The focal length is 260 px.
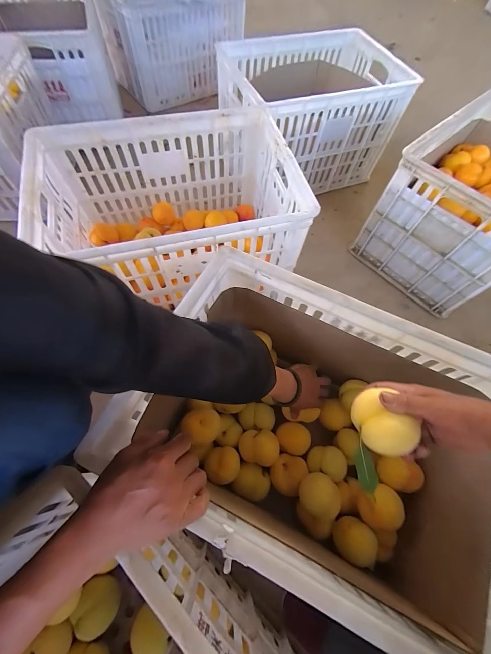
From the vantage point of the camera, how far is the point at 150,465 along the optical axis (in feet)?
0.835

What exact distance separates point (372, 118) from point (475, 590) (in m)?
1.058

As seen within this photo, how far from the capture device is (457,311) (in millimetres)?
756

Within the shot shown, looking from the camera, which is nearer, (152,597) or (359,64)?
(152,597)

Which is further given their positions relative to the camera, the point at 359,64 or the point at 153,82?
the point at 153,82

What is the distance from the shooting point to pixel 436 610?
0.366 m

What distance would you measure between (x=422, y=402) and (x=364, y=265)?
627 mm

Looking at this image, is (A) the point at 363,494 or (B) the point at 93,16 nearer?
(A) the point at 363,494

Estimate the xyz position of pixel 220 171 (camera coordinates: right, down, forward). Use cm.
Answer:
(-6.7, -41.7, 70.5)

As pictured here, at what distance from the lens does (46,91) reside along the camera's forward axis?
805 mm

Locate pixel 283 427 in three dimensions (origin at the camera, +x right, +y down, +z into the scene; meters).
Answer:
(0.077, 0.202, 0.529)

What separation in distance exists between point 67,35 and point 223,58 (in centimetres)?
43.5

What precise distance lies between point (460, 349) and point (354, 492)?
0.993ft

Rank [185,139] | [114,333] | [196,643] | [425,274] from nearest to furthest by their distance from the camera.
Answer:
1. [114,333]
2. [196,643]
3. [185,139]
4. [425,274]

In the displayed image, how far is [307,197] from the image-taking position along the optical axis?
0.496 meters

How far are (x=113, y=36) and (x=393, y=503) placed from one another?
1691mm

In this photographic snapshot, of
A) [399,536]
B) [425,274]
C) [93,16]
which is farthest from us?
[93,16]

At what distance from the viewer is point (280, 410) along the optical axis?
22.01 inches

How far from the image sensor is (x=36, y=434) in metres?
0.226

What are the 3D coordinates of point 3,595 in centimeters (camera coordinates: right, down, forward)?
(-18.0, 20.0, 19.6)

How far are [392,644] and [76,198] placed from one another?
0.922 m

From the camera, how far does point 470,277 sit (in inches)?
24.51

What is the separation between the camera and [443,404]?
0.288 meters
